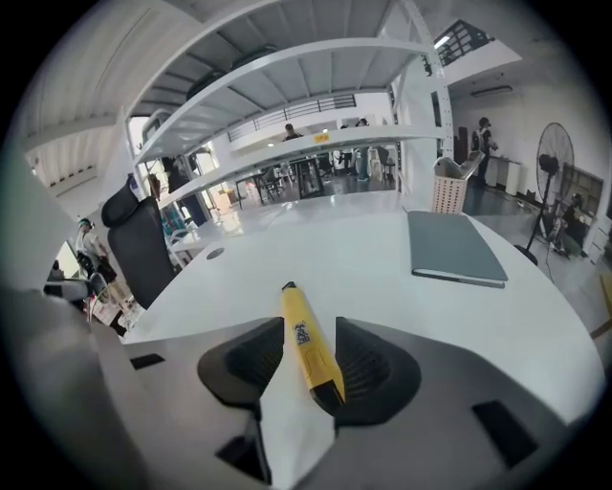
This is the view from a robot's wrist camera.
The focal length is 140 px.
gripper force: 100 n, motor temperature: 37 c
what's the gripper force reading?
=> 100 n
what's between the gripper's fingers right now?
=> a yellow tool with a black tip
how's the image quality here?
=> it's brightly lit but a bit soft, with strong fisheye distortion and dark corners.
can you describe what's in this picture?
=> a fisheye view from a gripper over a white desk with a shelf above it, in a big open workspace with chairs, a standing fan and a few people in the background.
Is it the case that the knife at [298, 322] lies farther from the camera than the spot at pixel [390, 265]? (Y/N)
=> N.
